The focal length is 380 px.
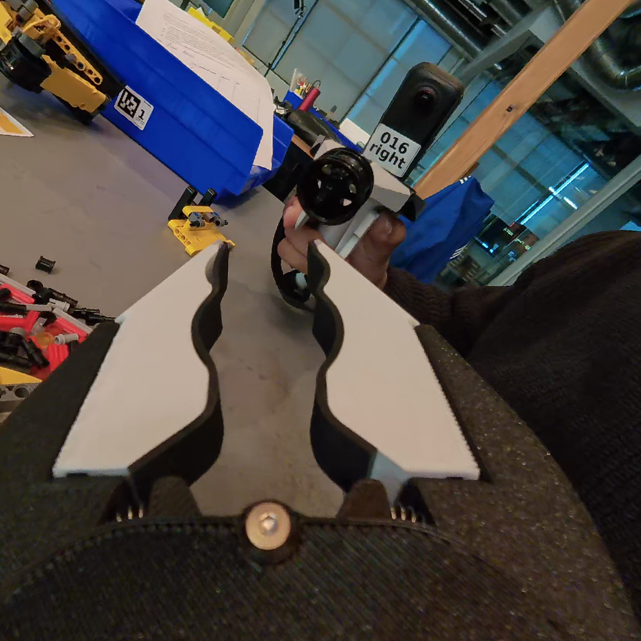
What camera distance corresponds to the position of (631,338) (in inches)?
9.94

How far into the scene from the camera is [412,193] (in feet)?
0.78

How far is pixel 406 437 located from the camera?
73 mm

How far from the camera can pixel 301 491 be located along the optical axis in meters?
0.22

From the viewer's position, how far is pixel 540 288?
341 mm

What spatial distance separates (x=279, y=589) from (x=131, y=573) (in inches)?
0.73

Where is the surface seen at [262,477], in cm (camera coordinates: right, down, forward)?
(-3.3, 8.2, 20.8)

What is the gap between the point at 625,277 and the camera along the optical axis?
0.29 metres

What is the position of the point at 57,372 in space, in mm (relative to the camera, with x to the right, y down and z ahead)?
(-55, 11, 75)

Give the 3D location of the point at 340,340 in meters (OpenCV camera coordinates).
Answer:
(0.004, 0.004, 0.093)

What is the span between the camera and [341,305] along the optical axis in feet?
0.34

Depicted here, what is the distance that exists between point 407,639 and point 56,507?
51mm

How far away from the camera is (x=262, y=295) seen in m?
0.35

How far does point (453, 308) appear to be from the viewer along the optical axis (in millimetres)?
439
